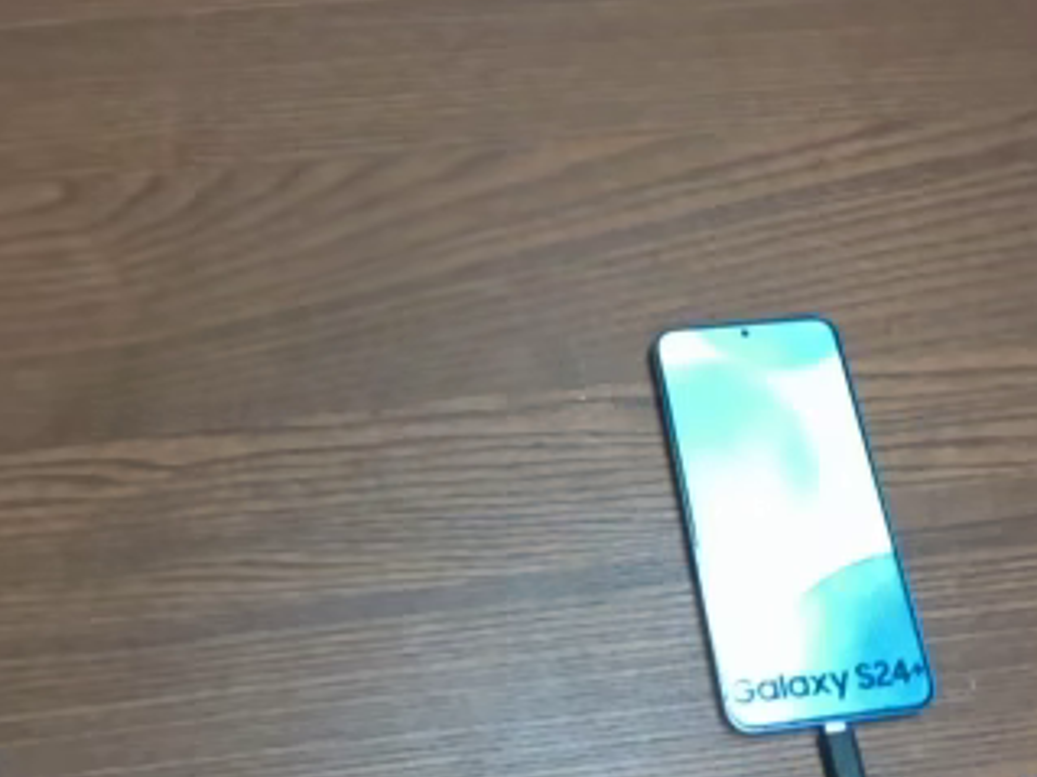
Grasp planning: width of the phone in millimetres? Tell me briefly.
Best guess: 76 mm.

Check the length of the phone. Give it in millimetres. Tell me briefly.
Approximately 156 mm.

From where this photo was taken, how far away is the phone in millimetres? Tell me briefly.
Close to 368 mm.

